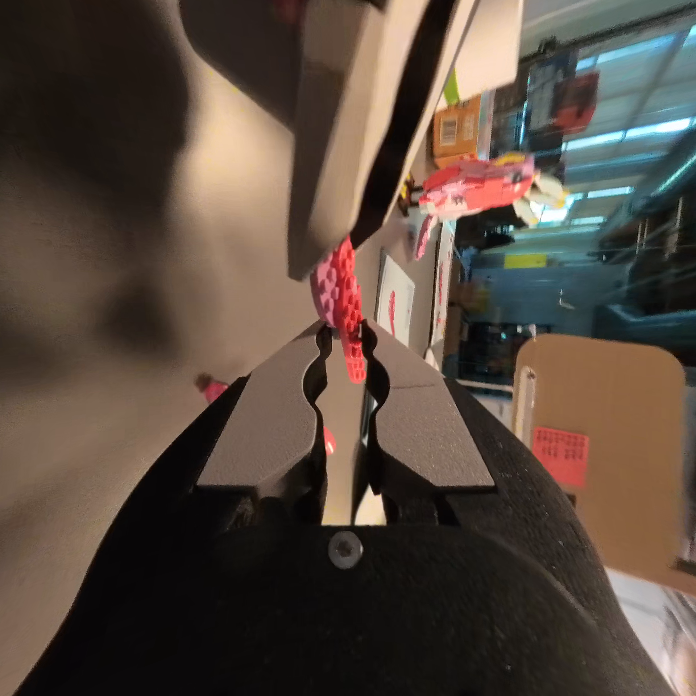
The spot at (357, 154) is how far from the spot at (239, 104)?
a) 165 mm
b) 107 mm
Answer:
b
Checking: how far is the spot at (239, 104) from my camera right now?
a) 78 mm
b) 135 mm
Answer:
b
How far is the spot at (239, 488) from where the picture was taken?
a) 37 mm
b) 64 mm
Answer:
b
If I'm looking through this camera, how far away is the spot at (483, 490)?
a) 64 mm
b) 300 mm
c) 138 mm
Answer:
a
